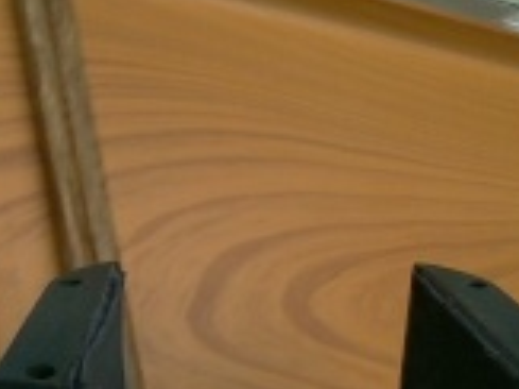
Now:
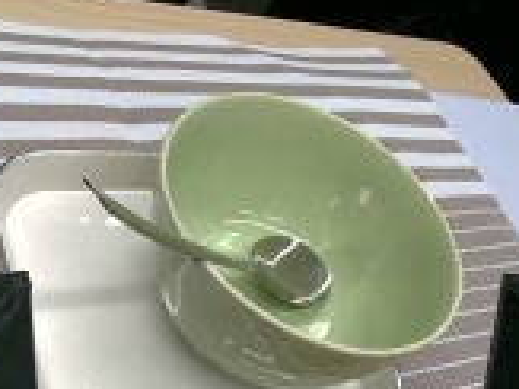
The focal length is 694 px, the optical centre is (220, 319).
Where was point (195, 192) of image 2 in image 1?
out of view
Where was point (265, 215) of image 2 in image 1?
out of view
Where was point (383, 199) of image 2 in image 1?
out of view
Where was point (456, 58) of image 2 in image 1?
out of view
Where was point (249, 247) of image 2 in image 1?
out of view
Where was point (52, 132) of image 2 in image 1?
out of view
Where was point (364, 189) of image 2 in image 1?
out of view
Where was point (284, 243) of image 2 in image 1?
out of view
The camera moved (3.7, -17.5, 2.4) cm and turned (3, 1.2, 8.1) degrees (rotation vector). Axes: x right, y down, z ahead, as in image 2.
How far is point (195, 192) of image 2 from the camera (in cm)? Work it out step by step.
Match in image 1: out of view, so can't triangulate
Estimated depth: about 28.0 cm
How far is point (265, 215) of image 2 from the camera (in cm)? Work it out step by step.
Match in image 1: out of view, so can't triangulate
Estimated depth: about 30.4 cm
